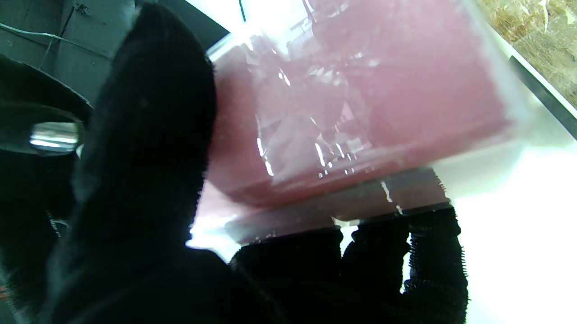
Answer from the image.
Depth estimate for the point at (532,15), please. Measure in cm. 31.5 cm.
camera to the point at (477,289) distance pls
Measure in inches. 17.5 in.
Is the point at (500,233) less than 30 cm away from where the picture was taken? No.
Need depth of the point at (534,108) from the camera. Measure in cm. 45.0 cm.
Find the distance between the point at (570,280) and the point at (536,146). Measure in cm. 22.4 cm.
